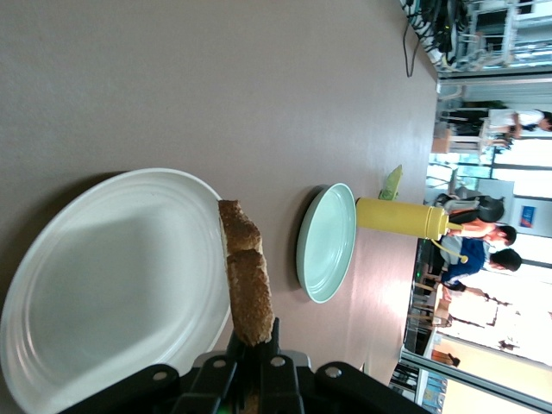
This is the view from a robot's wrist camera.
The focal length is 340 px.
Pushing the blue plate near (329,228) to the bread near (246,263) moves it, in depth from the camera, closer
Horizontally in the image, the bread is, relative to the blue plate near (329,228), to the left.
